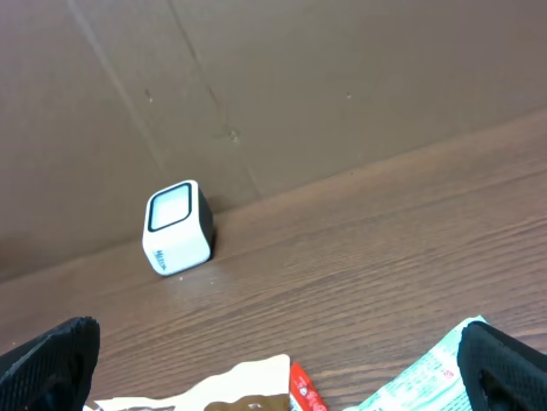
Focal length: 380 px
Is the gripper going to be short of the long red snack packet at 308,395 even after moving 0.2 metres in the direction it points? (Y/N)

N

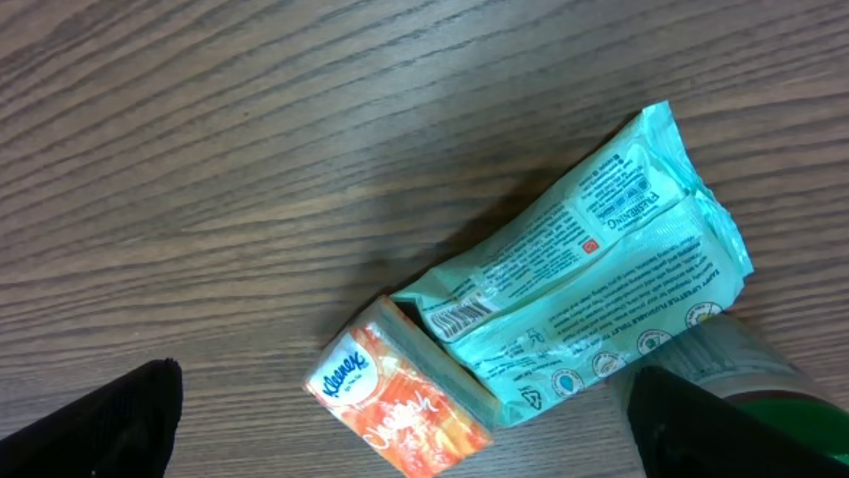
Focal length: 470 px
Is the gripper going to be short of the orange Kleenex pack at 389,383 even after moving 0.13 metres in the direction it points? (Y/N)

N

